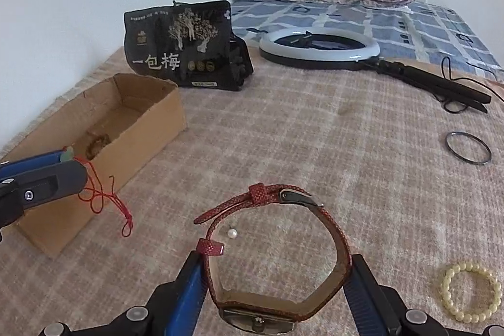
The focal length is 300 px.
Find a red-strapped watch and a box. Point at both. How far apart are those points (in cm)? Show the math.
Red-strapped watch: pixel (255, 313), depth ≈ 9.9 cm
Box: pixel (127, 107), depth ≈ 43.5 cm
Difference across the image ≈ 28.6 cm
Depth difference = 43.5 − 9.9 = 33.6 cm
Total distance = √(difference across the image² + depth difference²) = √(28.6² + 33.6²) = 44.1 cm
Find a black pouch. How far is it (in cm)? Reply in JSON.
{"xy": [186, 44], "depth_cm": 43.8}
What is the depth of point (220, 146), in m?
0.356
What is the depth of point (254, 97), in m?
0.435
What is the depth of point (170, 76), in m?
0.481
